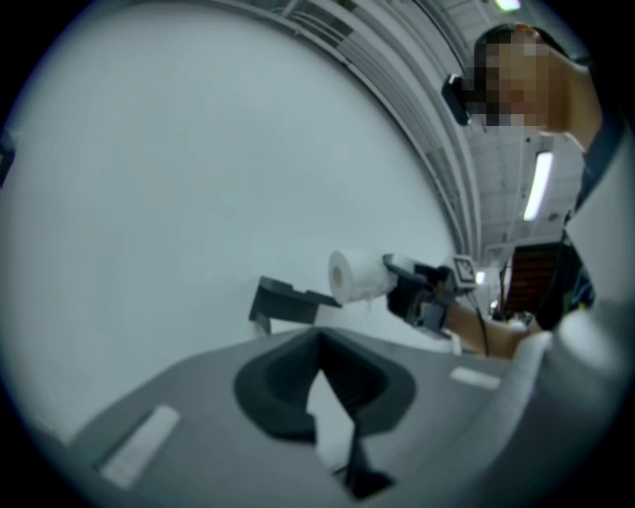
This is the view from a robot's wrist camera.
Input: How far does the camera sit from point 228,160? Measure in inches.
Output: 11.2 in
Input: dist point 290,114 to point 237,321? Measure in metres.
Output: 0.628 m
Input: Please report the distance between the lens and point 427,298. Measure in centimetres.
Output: 22.4 cm
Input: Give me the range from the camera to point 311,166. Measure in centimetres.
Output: 42.5 cm
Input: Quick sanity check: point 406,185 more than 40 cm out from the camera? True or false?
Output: True
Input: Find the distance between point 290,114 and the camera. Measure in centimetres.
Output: 39.5 cm
